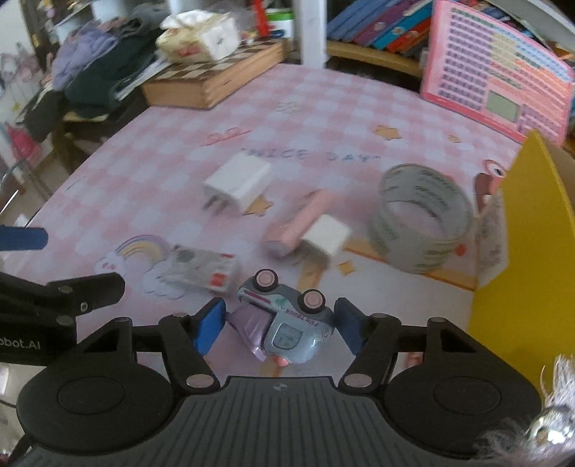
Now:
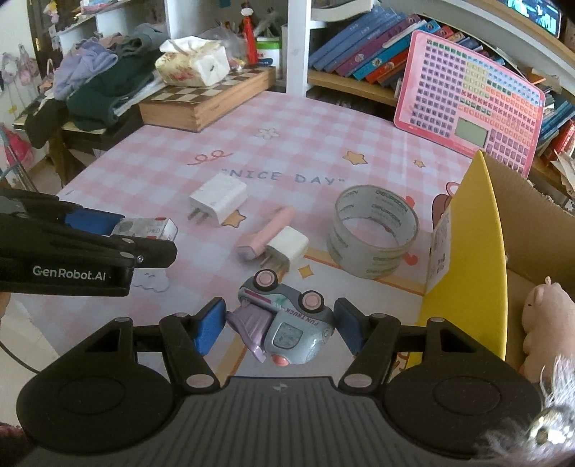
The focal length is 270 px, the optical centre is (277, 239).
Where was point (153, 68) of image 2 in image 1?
[155, 47]
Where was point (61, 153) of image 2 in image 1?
[64, 144]
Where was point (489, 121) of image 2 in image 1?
[520, 95]
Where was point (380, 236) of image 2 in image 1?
[425, 222]
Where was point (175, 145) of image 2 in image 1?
[185, 125]
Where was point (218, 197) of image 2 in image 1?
[238, 182]
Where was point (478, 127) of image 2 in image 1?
[509, 101]
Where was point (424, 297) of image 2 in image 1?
[475, 293]
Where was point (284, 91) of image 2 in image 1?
[300, 63]
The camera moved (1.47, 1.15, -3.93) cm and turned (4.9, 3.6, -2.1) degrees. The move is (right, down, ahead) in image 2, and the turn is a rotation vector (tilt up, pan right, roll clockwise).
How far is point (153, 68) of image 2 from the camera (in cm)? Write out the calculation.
Match in image 1: (155, 47)
Lens distortion: too large to triangulate
Depth ~ 46.7 cm
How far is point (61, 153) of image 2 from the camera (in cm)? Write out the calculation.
Match in image 1: (64, 144)
Lens distortion: too large to triangulate
Depth ~ 49.5 cm
